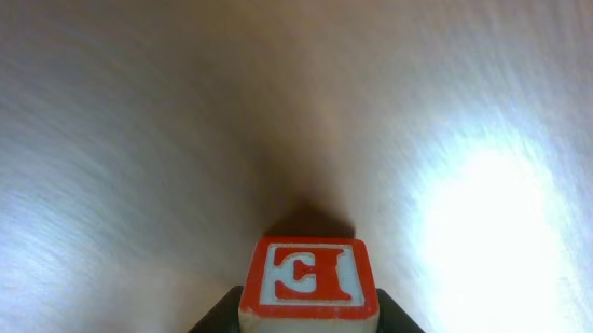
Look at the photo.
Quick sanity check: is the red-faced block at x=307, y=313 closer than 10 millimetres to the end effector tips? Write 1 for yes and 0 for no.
0
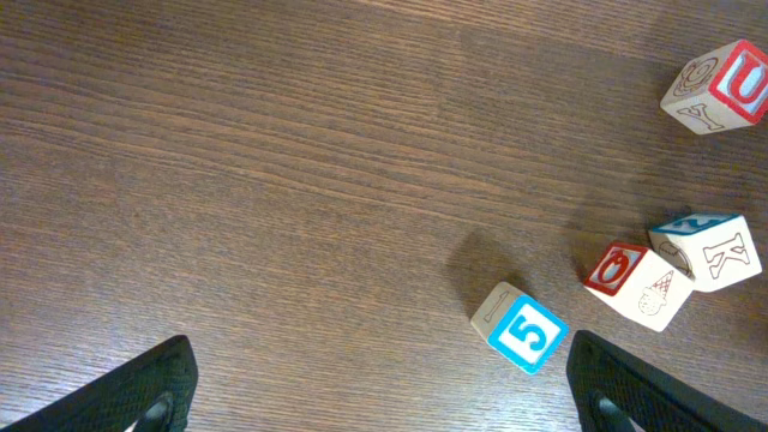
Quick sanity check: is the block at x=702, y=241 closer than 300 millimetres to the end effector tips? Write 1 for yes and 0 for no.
1
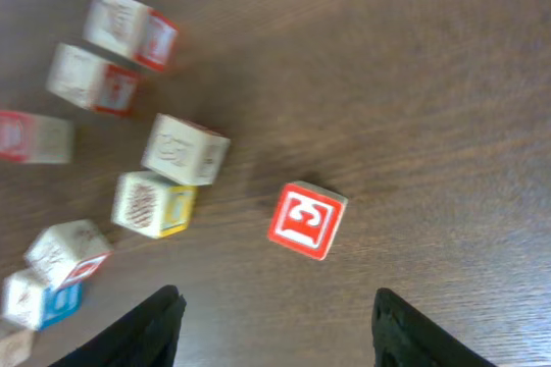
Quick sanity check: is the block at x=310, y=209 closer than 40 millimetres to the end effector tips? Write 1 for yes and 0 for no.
0
